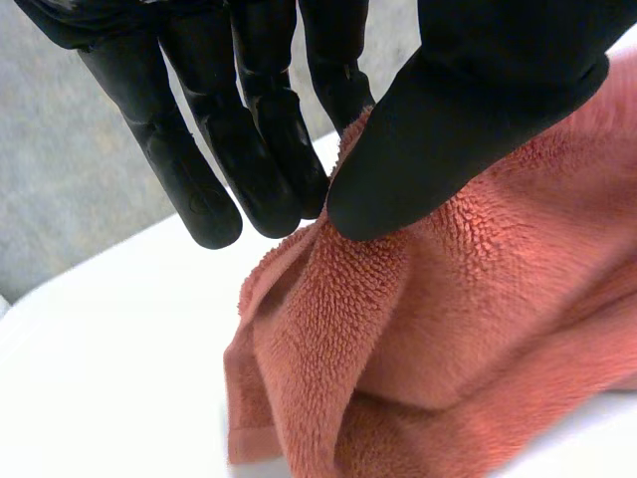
Seen from the camera, of the surface at <104, 132> and the surface at <123, 358> the further one is the surface at <104, 132>.
In camera coordinates, the surface at <399, 62> has a depth of 735 mm.
In this image, the depth of the surface at <15, 351> is roughly 443 mm.
A straight line from the surface at <121, 206> to the surface at <46, 305> would be 184 mm long.
Measured from the camera, the surface at <46, 305> is 530 mm away.
In this image, the depth of the surface at <136, 152> is roughly 614 mm.
Between the surface at <15, 351> and the surface at <399, 62>, the distance is 742 mm.
The camera is separated from the surface at <121, 206> by 631 mm.
